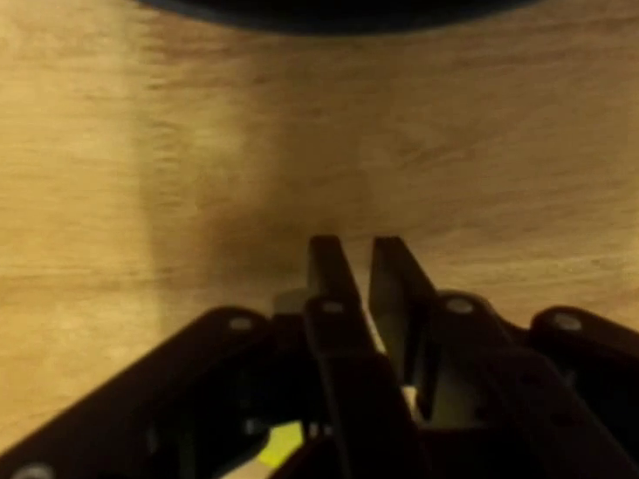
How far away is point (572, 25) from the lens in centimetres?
15.9

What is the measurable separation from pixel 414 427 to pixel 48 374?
14.7 centimetres

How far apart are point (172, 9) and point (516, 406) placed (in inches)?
2.91

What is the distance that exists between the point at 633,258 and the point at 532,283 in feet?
0.091

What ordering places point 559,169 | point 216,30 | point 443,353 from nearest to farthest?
point 443,353 → point 216,30 → point 559,169

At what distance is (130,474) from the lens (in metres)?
0.084

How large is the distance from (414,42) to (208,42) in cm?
5.0

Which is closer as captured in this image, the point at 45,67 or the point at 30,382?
the point at 45,67

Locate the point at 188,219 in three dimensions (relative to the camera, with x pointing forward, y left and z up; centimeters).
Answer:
(17.5, 3.6, 0.6)

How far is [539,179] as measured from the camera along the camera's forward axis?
0.582ft

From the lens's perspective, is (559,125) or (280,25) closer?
(280,25)

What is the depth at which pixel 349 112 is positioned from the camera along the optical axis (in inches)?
6.48

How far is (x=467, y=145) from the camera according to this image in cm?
17.1

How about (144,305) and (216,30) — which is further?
(144,305)

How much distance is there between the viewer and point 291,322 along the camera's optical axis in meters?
0.131

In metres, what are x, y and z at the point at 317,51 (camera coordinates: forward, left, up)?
(0.156, 0.001, 0.046)

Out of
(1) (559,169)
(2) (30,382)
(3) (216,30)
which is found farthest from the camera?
(2) (30,382)

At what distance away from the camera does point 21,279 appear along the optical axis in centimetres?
18.0

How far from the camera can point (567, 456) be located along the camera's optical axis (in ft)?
0.272

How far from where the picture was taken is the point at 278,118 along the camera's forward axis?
0.163m

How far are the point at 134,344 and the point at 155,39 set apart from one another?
93mm

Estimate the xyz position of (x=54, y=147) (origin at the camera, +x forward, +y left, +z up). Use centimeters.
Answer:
(16.2, 7.0, 2.4)

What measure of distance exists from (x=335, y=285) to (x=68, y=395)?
112mm
